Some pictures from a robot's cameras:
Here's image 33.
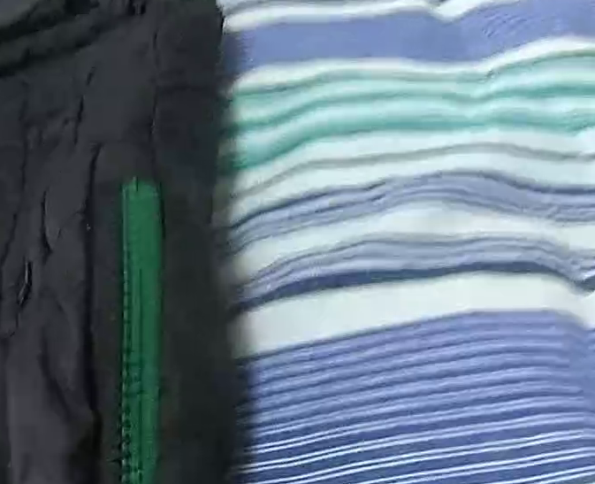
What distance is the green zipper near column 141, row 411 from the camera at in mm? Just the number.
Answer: 113
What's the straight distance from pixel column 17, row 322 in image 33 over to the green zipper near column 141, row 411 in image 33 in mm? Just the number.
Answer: 48
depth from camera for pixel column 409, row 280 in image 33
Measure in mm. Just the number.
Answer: 156
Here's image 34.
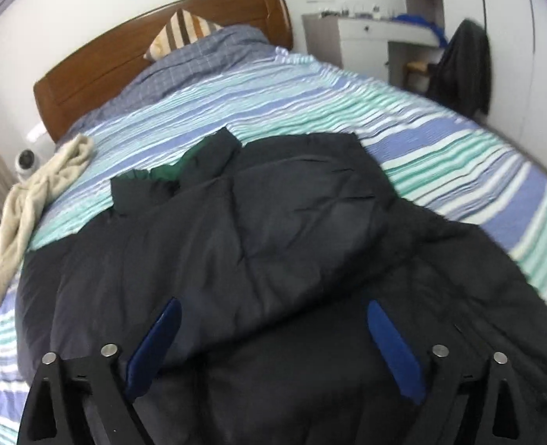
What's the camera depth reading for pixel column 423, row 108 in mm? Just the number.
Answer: 395
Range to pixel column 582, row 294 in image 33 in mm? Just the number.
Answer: 149
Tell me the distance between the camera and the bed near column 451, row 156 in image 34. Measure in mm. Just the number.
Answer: 290
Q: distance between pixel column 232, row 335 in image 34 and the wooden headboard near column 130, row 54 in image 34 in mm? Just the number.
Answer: 1624
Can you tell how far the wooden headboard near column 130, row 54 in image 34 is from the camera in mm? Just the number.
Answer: 994
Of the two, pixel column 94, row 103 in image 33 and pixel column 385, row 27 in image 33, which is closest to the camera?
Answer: pixel column 94, row 103 in image 33
